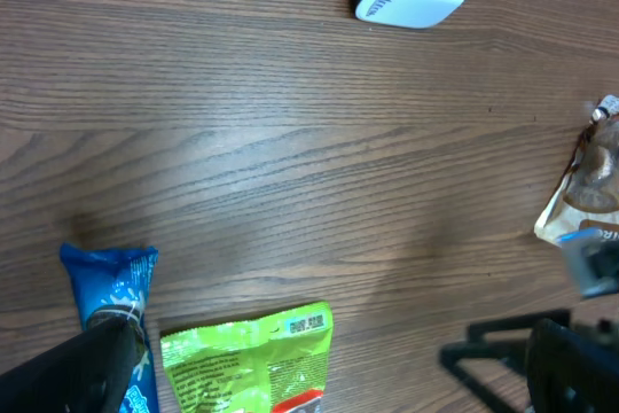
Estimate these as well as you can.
### I need to center on the green snack packet at (245, 366). Shift left or right?
left

### I need to center on the brown snack packet at (614, 196). Shift left or right?
right

### I need to center on the blue Oreo pack. Shift left or right?
left

### To aim at the green snack packet at (245, 366), must I shift up or down in what my camera sees?
down

### what depth is the blue Oreo pack at
(in inches) Number only.
9.8

